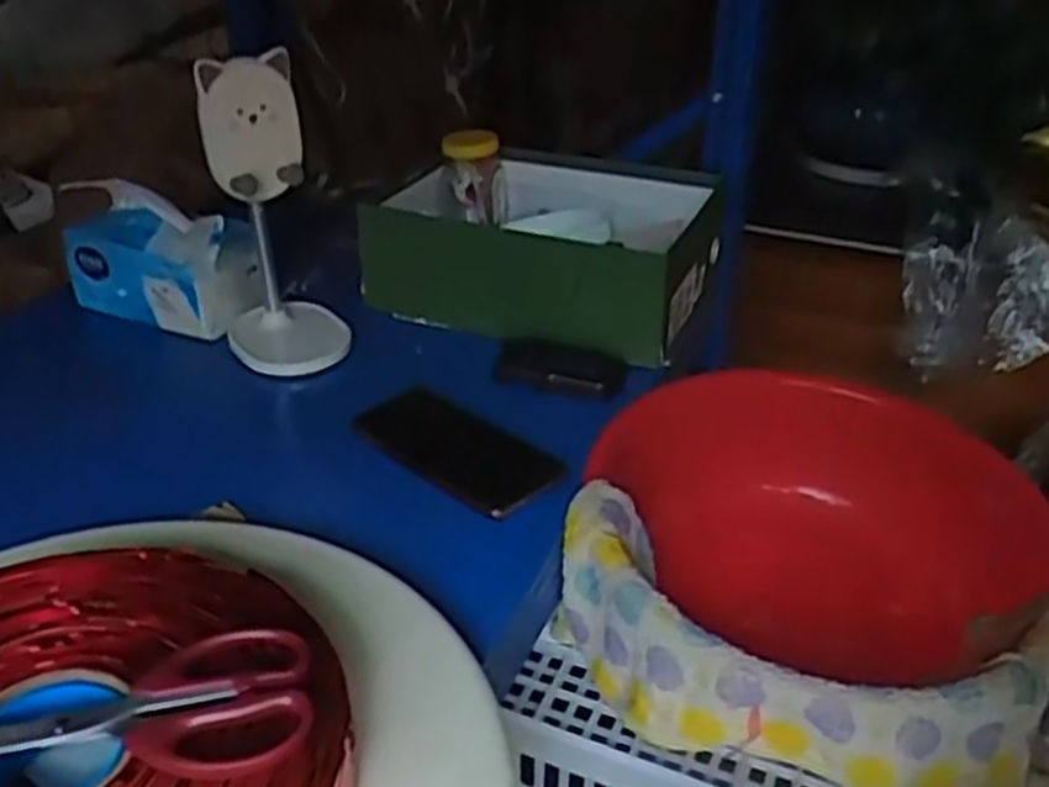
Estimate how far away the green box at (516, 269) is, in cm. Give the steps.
Edges: (358, 230), (711, 273)
Physical span ≈ 34.9 cm
Span in pixels = √((711 - 358)² + (273 - 230)²) = 356 px
Focal length ≈ 960 px
Depth = focal length · physical span / span in pixels = 960 · 34.9 / 356 = 94.1 cm
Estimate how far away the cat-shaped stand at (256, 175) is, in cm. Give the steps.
Edges: (245, 56), (296, 376)
Physical span ≈ 27.2 cm
Span in pixels = √((296 - 245)² + (376 - 56)²) = 324 px
Depth = focal length · physical span / span in pixels = 960 · 27.2 / 324 = 80.6 cm
